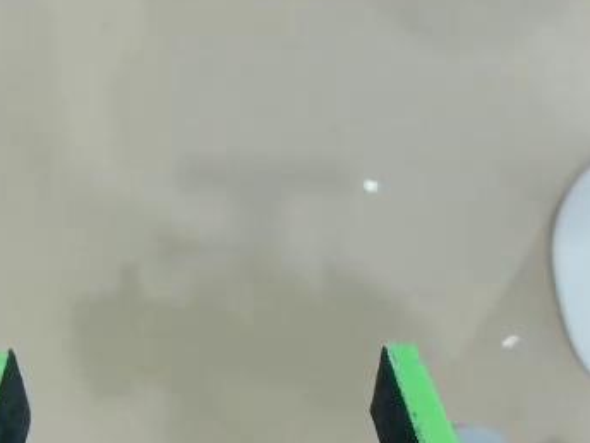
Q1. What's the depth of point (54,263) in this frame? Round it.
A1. 29 centimeters.

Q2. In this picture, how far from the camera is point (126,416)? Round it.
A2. 29 centimeters.

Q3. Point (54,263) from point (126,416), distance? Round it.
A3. 8 centimeters.

